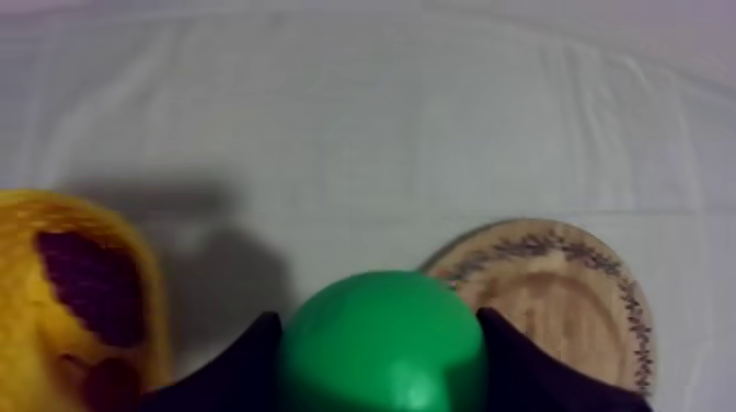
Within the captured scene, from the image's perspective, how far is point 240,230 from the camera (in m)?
0.33

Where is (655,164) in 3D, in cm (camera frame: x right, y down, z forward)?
(34.3, -5.3, 41.8)

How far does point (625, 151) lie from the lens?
1.361 ft

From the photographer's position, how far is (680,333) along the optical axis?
382 millimetres

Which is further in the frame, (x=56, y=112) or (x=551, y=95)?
(x=551, y=95)

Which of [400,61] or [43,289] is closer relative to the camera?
[43,289]

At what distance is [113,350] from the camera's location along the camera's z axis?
28.2 cm

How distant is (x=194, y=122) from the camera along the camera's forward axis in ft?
1.17

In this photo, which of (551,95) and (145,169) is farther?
(551,95)

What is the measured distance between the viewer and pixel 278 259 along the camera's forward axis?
333 millimetres

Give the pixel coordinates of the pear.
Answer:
(381, 342)

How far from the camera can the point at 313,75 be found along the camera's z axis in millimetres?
380

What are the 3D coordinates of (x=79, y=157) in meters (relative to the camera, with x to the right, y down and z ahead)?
(-0.274, -0.050, 0.332)

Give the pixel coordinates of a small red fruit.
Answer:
[110, 384]

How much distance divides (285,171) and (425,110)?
14.2cm

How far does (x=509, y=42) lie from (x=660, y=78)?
0.25m

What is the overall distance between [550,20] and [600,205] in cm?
23.1

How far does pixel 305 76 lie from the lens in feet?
1.24

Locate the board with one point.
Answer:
(559, 301)

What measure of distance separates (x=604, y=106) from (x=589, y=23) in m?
0.12

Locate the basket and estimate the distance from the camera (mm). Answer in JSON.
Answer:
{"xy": [22, 285], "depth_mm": 267}
